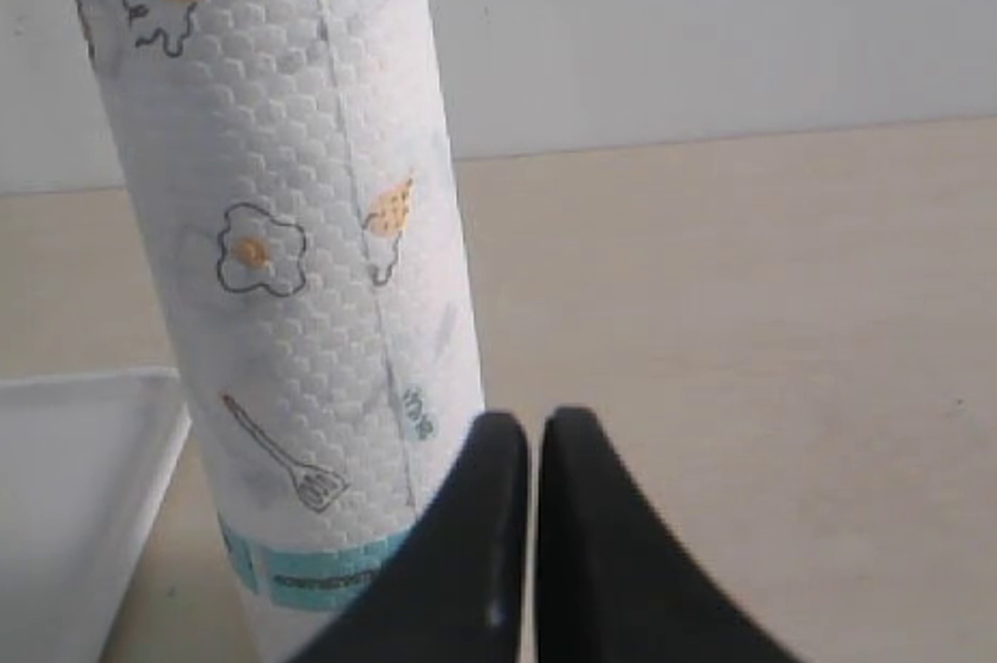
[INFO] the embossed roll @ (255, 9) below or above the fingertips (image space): Above
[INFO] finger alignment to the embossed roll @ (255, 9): Left by 5.8 centimetres, then up by 3.2 centimetres
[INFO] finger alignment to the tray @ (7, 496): Left by 21.4 centimetres, then down by 19.2 centimetres
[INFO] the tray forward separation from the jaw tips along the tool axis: 26.8 centimetres
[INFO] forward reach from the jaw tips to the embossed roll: 12.1 centimetres
